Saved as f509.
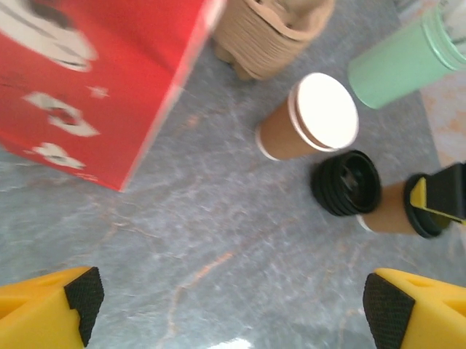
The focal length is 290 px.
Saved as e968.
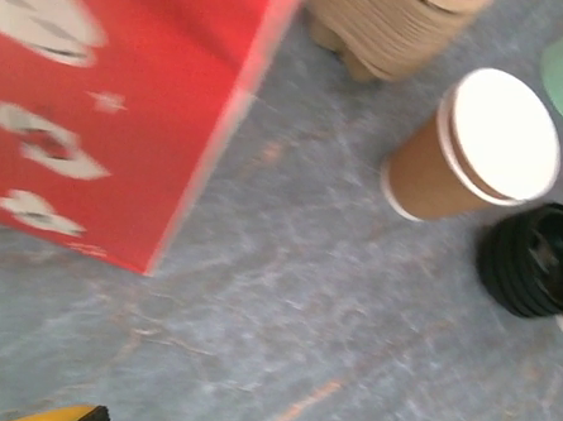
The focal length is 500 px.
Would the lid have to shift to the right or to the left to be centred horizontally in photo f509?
left
